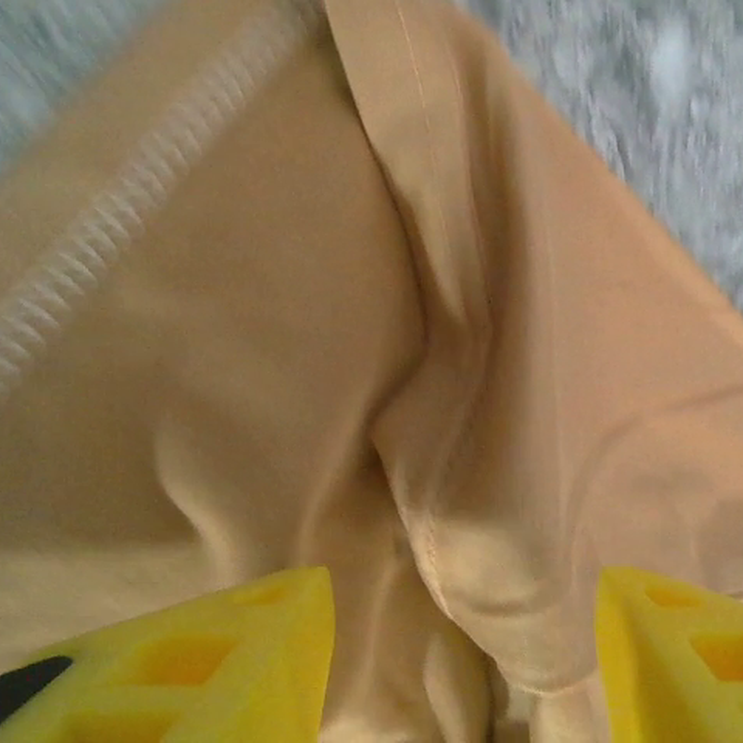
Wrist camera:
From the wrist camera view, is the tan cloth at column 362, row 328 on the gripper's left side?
yes
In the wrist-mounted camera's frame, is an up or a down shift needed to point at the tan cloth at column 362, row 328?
up
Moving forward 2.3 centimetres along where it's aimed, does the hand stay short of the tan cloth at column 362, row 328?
yes
